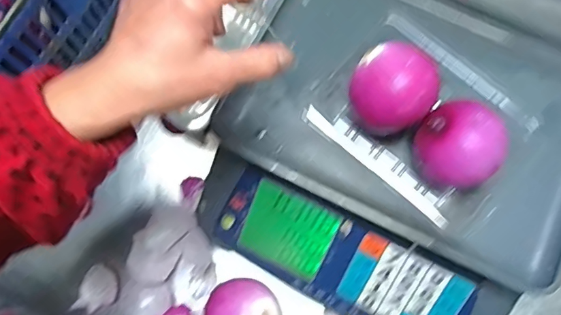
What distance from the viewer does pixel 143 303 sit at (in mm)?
509

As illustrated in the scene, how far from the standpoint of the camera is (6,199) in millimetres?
275

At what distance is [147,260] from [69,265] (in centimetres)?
8.2

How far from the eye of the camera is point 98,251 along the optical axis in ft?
1.738

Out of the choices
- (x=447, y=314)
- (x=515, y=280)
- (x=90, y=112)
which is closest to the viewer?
(x=90, y=112)

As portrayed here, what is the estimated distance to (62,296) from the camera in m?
0.515

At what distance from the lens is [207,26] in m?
0.288

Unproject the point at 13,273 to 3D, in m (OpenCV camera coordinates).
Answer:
(-0.275, 0.120, 0.519)

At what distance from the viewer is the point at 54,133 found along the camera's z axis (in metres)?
0.274

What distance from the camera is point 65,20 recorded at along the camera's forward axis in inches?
18.08

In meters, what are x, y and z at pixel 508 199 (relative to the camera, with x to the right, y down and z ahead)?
(0.208, 0.038, 0.406)

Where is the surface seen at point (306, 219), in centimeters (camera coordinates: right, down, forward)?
(2.6, 6.0, 45.8)

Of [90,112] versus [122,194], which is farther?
[122,194]

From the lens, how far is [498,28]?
0.439 metres

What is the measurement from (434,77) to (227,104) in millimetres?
187

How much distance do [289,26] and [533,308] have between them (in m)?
0.400

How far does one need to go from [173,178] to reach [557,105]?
1.371 feet

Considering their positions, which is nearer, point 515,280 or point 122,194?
point 515,280

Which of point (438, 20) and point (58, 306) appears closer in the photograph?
point (438, 20)

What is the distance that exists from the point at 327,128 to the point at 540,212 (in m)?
0.205

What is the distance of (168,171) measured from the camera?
55.9 cm

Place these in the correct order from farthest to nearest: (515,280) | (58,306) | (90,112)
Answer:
(58,306)
(515,280)
(90,112)

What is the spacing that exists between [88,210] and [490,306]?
0.434 metres
